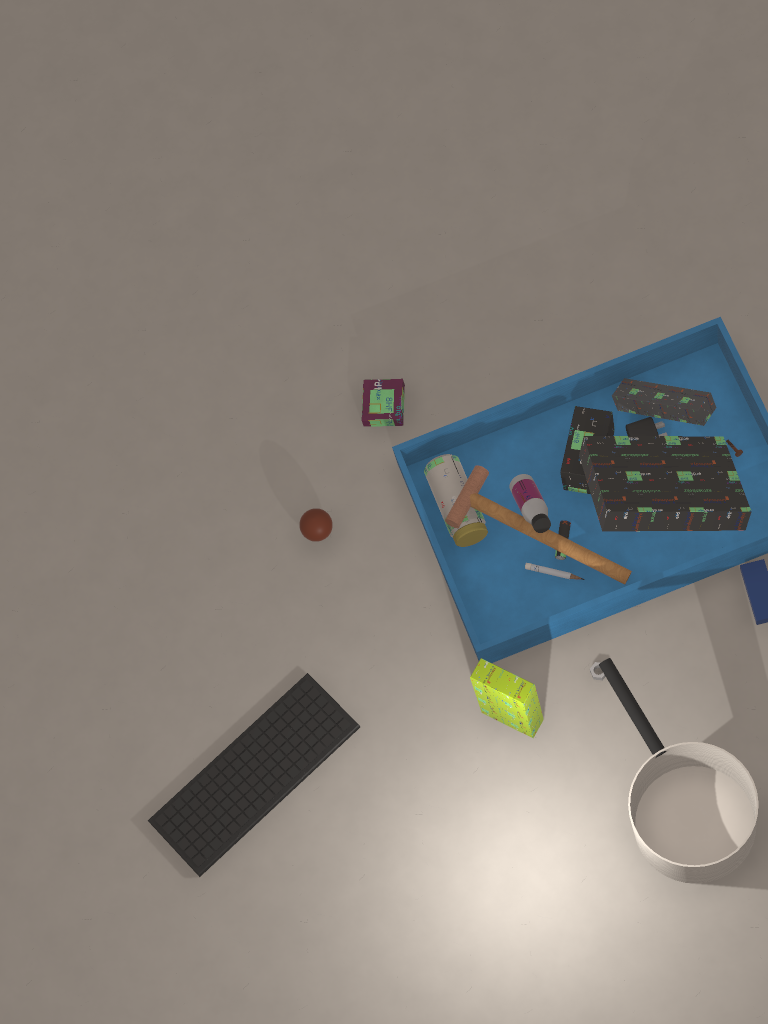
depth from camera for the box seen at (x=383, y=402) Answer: 13.6 feet
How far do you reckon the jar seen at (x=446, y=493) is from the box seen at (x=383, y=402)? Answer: 0.7 feet
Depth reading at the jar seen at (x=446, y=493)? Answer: 13.2 feet
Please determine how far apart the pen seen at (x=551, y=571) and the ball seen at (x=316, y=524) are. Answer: 1.3 feet
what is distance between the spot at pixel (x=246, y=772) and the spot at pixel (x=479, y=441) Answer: 2.3 feet
